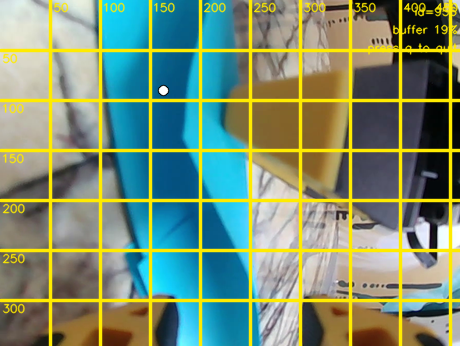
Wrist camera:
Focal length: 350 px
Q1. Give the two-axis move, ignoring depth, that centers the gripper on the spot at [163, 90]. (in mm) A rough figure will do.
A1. left by 19 mm and up by 44 mm

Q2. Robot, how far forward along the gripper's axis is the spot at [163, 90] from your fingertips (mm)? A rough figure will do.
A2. 51 mm

